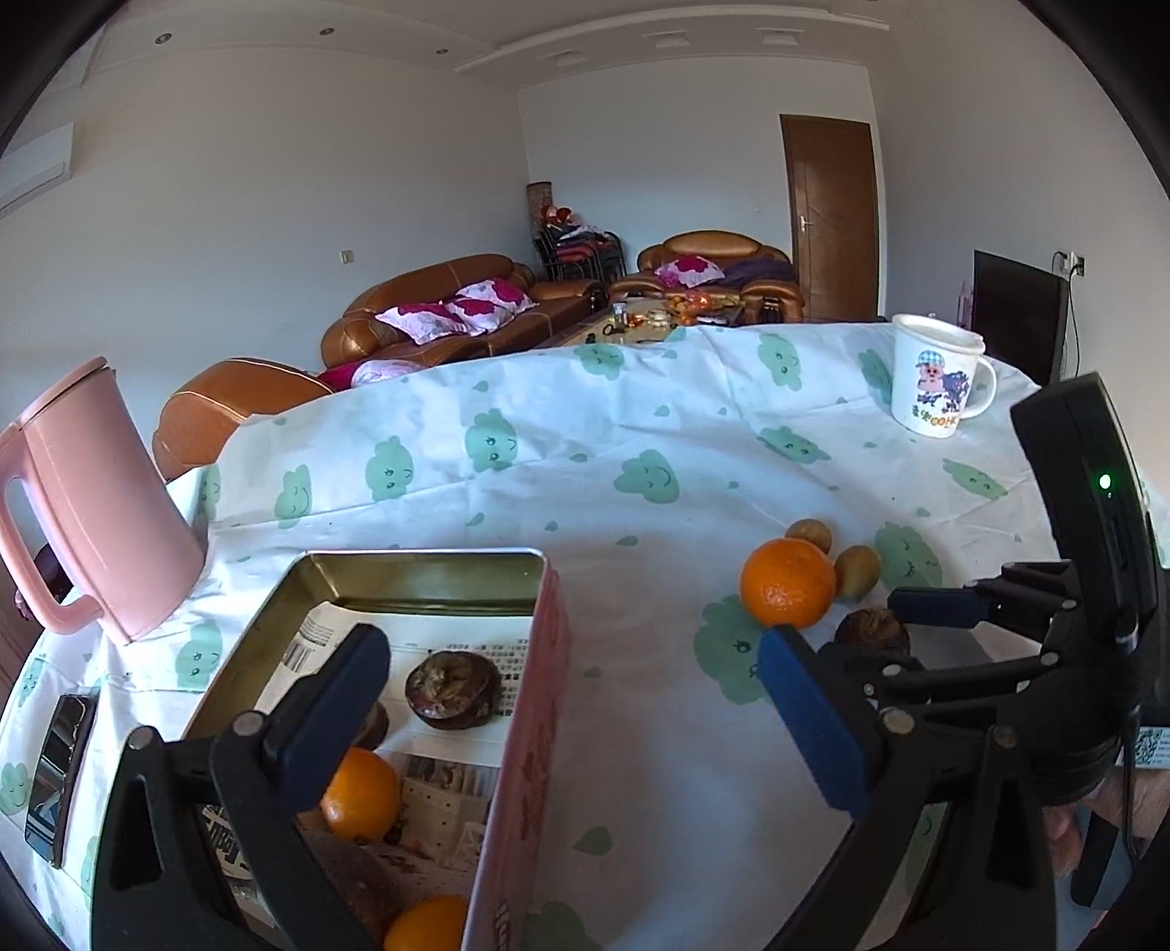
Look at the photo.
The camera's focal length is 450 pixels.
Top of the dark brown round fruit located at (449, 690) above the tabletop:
2.3 cm
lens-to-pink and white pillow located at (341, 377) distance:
131.1 cm
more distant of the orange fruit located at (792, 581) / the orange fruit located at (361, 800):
the orange fruit located at (792, 581)
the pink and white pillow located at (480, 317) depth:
249.5 cm
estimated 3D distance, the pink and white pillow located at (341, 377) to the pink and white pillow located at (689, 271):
279.5 cm
